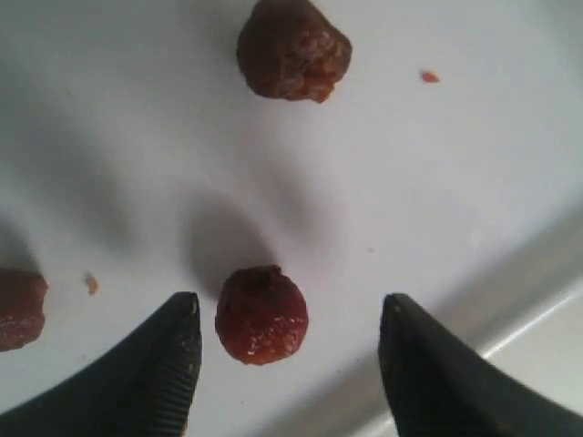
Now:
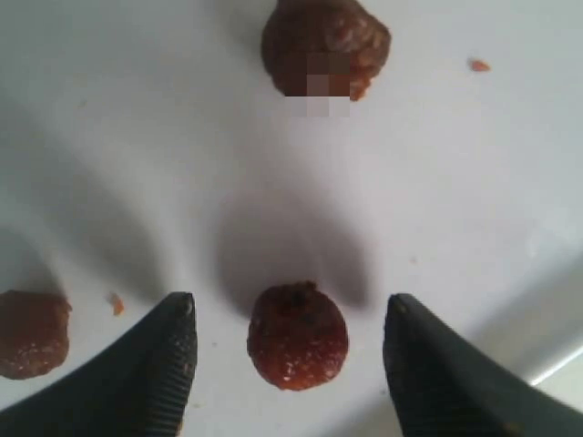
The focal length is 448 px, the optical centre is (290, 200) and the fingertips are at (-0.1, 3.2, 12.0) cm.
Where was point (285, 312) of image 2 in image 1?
[252, 293]
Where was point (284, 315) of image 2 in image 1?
[251, 296]
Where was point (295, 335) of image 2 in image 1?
[260, 314]
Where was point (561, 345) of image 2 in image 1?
[507, 322]
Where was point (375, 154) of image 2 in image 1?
[338, 151]
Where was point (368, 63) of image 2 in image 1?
[331, 70]
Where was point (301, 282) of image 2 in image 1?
[267, 266]
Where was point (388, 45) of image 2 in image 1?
[349, 56]
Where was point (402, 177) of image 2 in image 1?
[361, 172]
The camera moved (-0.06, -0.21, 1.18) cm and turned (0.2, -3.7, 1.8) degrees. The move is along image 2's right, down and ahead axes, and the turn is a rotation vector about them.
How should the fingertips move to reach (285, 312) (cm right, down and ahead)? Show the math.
In image 1: (252, 293)
Lens distortion: small
With the camera's turn undone = (252, 293) rotated by (-0.2, 3.7, -1.8) degrees = (284, 295)
Parallax in y = 295 − 312 = -17 px
Pixels from centre = 295 − 200 = 95 px
Depth = (focal length × move down − pixels from centre × move ahead) ÷ parallax = (448 × (-0.21) − 95 × 1.18) ÷ (-17) = (-94.08 − 112.1) ÷ (-17) = -206.18 ÷ (-17) = 12.1 cm
Right of the camera = (x − centre x) × depth ÷ focal length = (285 − 290) × 12.1 ÷ 448 = -0.1 cm
Down from the camera = (y − centre y) × depth ÷ focal length = (312 − 200) × 12.1 ÷ 448 = 3.0 cm
Offset = (right, down, depth) − fingertips = (-0.1, 3.0, 12.1) − (-0.1, 3.2, 12.0) = (0.0, -0.2, 0.1) cm
If I closed now, would that point be between the fingertips? yes
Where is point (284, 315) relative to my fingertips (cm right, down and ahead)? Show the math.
In image 1: (251, 296)
Lens distortion: small
With the camera's turn undone = (251, 296) rotated by (-0.2, 3.7, -1.8) degrees = (283, 298)
Parallax in y = 298 − 315 = -17 px
Pixels from centre = 298 − 200 = 98 px
Depth = (focal length × move down − pixels from centre × move ahead) ÷ parallax = (448 × (-0.21) − 98 × 1.18) ÷ (-17) = (-94.08 − 115.64) ÷ (-17) = -209.72 ÷ (-17) = 12.3 cm
Right of the camera = (x − centre x) × depth ÷ focal length = (284 − 290) × 12.3 ÷ 448 = -0.2 cm
Down from the camera = (y − centre y) × depth ÷ focal length = (315 − 200) × 12.3 ÷ 448 = 3.2 cm
Offset = (right, down, depth) − fingertips = (-0.2, 3.2, 12.3) − (-0.1, 3.2, 12.0) = (-0.1, 0.0, 0.3) cm
If I closed now, would that point be between the fingertips? yes
